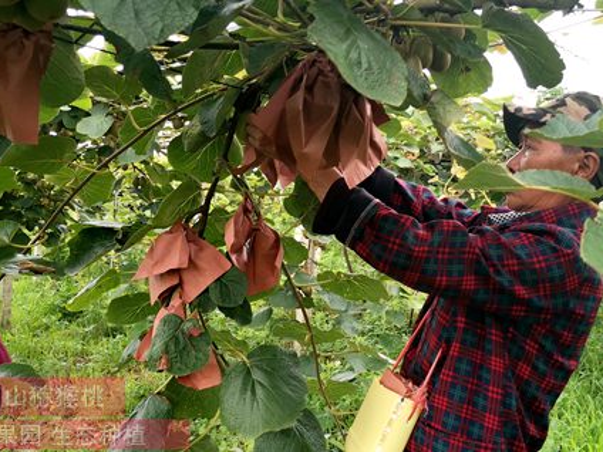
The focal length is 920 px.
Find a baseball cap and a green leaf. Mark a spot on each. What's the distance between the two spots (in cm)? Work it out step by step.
Baseball cap: at (575, 111), depth ≈ 186.9 cm
Green leaf: at (526, 181), depth ≈ 104.8 cm
Offset in the image plane ≈ 34.9 cm
Depth offset = 186.9 - 104.8 = 82.1 cm
Distance = sqrt(offset in the image plane^2 + depth offset^2) = sqrt(34.9^2 + 82.1^2) = 89.2 cm
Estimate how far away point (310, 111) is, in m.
1.19
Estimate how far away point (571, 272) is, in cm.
168.3
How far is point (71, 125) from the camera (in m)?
2.44
